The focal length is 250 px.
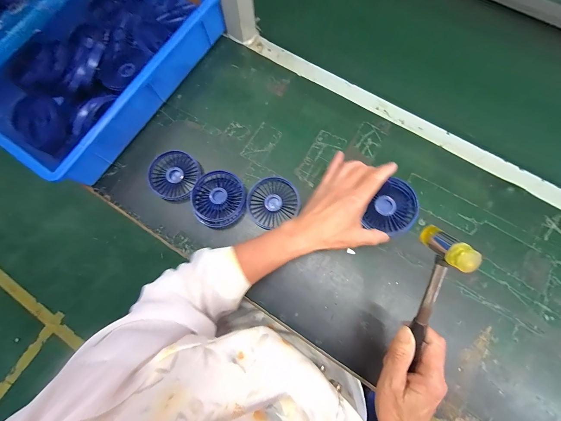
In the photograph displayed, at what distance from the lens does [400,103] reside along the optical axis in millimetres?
852

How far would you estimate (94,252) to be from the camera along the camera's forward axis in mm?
1123

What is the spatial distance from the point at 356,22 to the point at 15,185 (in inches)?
65.42

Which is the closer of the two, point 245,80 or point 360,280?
point 360,280

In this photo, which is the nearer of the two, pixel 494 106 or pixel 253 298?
pixel 253 298

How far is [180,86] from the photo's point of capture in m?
0.491

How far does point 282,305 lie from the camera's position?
40.2 centimetres

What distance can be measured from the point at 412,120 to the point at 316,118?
0.583 ft

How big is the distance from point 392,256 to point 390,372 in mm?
172

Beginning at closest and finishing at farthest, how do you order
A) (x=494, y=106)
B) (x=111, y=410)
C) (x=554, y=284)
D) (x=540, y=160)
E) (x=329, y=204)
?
(x=111, y=410)
(x=329, y=204)
(x=554, y=284)
(x=540, y=160)
(x=494, y=106)

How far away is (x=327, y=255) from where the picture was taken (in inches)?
16.20

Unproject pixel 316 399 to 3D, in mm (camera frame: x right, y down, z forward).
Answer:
(37, 195, 260)

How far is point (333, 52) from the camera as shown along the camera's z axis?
0.846 m

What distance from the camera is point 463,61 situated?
72.7cm

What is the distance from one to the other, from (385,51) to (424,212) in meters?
0.655

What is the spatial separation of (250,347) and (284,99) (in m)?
0.410

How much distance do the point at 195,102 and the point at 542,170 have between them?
0.794m

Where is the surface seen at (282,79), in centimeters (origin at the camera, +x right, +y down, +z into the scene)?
(0.5, -24.9, 48.1)

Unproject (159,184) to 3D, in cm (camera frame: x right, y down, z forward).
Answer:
(-21.4, -4.5, 44.7)

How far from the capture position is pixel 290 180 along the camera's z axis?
449 millimetres

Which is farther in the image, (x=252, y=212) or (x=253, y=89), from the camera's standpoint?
(x=253, y=89)

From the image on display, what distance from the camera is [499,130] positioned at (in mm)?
695

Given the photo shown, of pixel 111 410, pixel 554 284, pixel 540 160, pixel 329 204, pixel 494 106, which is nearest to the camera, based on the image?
pixel 111 410
